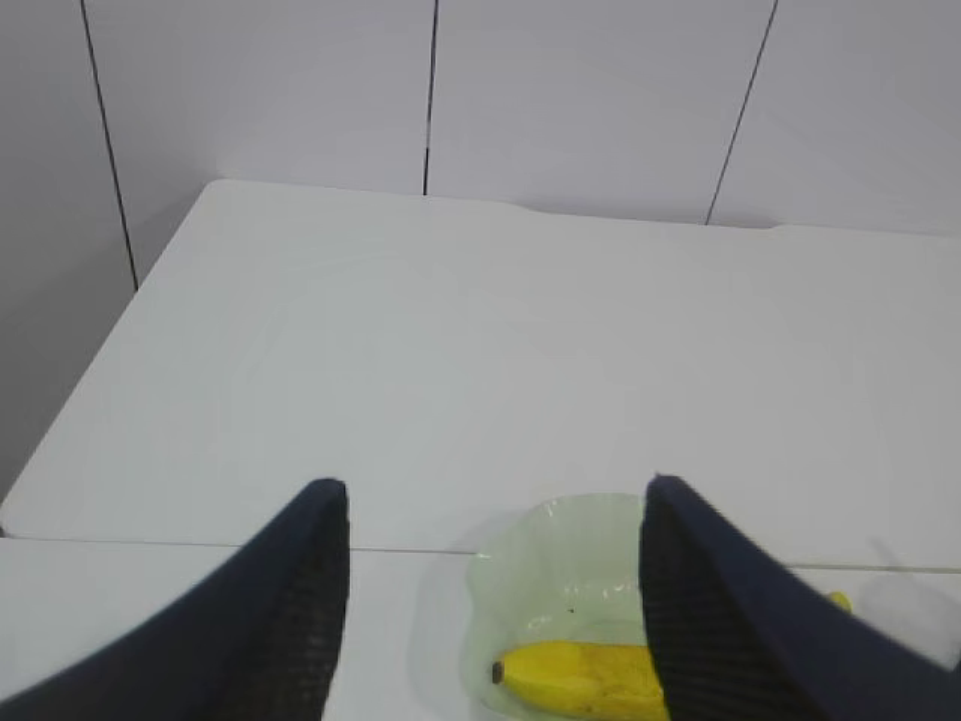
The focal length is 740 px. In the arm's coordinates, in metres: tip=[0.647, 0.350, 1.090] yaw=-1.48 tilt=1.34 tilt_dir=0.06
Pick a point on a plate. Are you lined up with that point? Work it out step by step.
Plate: at (518, 577)
Where the gripper would land, going straight down: below the image
Error right in the image ≈ 0.060 m
Error up in the image ≈ 0.216 m
Image right, in the arm's axes = (cos(yaw), sin(yaw)) = (cos(-1.48), sin(-1.48)) = (0.091, -0.996)
Image up, in the arm's axes = (-sin(yaw), cos(yaw)) = (0.996, 0.091)
Move = error right * image right + error up * image up = 0.060 * (0.091, -0.996) + 0.216 * (0.996, 0.091) = (0.221, -0.040) m
Goal = tip + move = (0.647, 0.350) + (0.221, -0.040) = (0.868, 0.310) m
Distance to move = sqrt(0.221^2 + (-0.040)^2) = 0.225 m
Lined up (within 0.02 m)? 0.225 >= 0.02, so no
